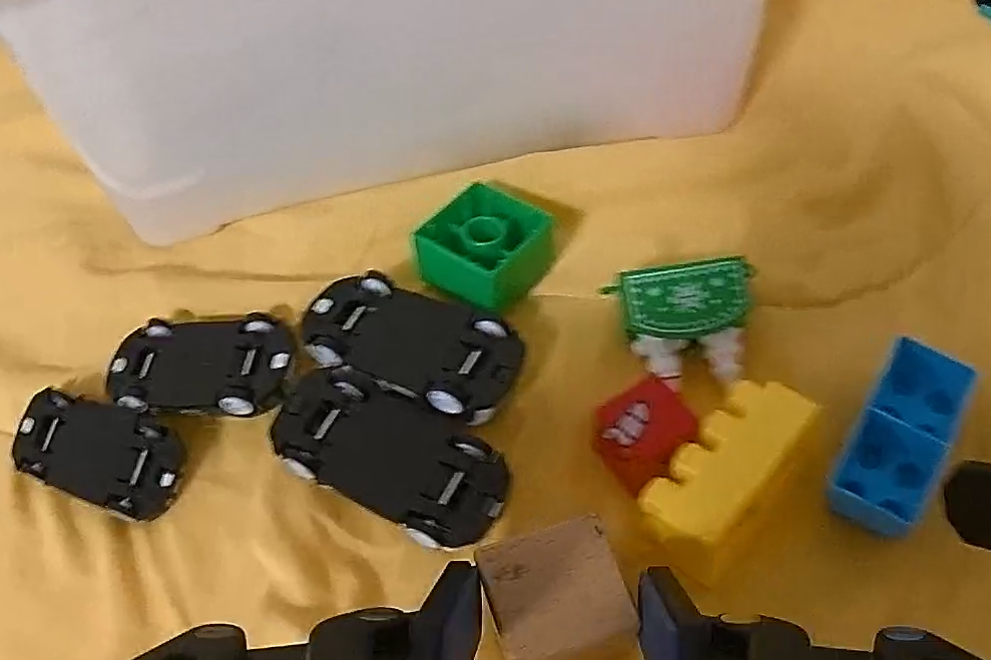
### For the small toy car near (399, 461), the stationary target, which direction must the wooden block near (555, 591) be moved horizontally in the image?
left

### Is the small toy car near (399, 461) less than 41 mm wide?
yes

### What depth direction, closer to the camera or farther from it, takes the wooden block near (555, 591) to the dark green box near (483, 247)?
farther

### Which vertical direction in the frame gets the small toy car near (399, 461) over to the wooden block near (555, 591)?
down

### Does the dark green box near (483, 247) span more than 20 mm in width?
yes

